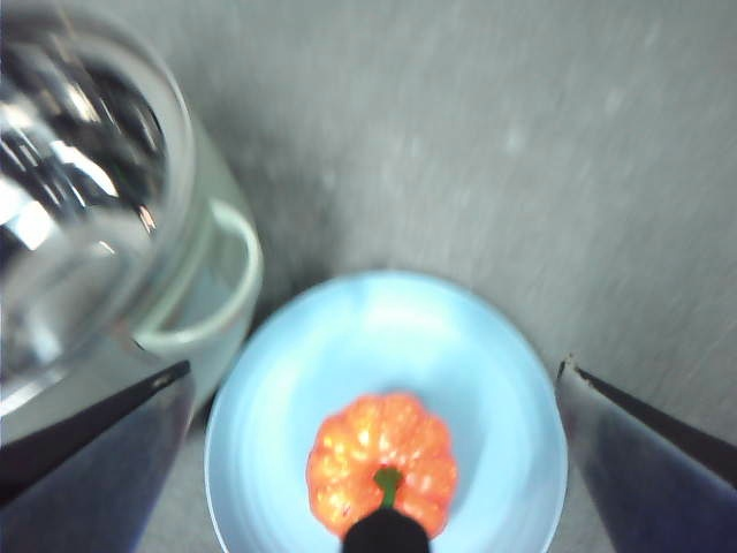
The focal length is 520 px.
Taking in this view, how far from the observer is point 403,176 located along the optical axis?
392mm

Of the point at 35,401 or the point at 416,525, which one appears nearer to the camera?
the point at 416,525

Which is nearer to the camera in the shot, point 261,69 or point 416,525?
point 416,525

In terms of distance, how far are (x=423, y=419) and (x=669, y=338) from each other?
0.178m

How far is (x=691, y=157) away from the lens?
38.6 centimetres

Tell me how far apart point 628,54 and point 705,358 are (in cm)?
25.9

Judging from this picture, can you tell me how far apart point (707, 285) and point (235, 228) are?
11.88 inches

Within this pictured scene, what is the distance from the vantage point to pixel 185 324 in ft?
0.768

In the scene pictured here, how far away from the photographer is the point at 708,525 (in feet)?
0.267

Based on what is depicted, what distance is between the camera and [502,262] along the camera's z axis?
358 mm

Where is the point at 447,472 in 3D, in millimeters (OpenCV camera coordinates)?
(34, 96, 252)

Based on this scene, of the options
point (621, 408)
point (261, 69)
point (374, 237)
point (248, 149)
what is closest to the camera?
point (621, 408)

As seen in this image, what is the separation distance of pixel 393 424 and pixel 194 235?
13.1cm

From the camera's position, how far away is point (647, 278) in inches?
13.67

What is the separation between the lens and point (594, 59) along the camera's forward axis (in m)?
0.432

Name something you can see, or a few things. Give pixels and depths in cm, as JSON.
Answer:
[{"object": "blue plate", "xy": [278, 439], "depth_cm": 31.3}, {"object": "steamer", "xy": [196, 288], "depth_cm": 23.8}, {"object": "orange pumpkin", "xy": [382, 466], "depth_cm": 25.1}]

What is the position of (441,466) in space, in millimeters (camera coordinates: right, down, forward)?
(31, 92, 252)

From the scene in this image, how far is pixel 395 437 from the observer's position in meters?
0.255
